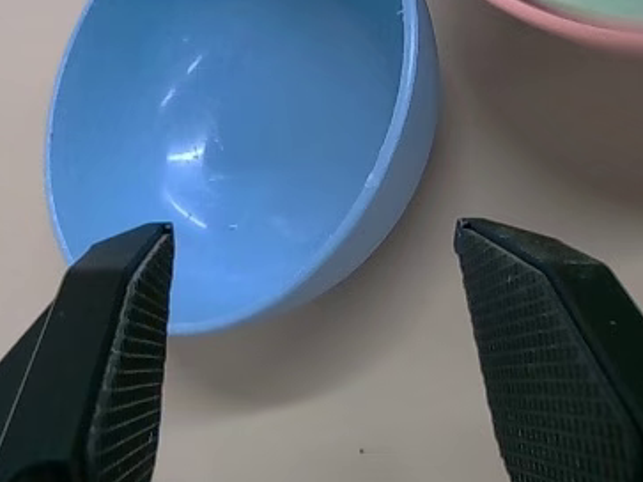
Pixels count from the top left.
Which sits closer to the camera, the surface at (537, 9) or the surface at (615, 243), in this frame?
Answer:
The surface at (537, 9)
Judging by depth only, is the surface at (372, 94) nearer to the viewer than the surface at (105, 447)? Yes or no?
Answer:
No
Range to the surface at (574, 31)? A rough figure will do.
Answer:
138 millimetres
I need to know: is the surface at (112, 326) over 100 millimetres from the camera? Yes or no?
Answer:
No
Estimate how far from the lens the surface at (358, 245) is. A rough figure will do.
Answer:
175 millimetres
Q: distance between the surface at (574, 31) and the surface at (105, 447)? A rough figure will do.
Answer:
118 millimetres
